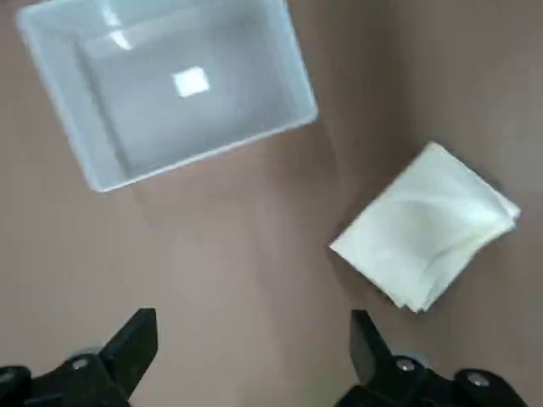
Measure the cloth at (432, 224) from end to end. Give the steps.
True size: about 24.9 cm
Endpoints: (374, 283), (479, 177)
Size in pixels = sqrt((479 - 374)^2 + (283 - 177)^2) = 149 px
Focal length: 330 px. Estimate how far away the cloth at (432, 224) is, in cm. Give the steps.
Depth = focal length * true size / size in pixels = 330 * 24.9 / 149 = 55.1 cm
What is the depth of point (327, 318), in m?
0.599
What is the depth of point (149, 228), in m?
0.546
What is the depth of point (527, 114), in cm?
56.4
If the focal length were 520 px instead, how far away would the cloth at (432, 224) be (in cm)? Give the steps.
Depth = focal length * true size / size in pixels = 520 * 24.9 / 149 = 86.9 cm
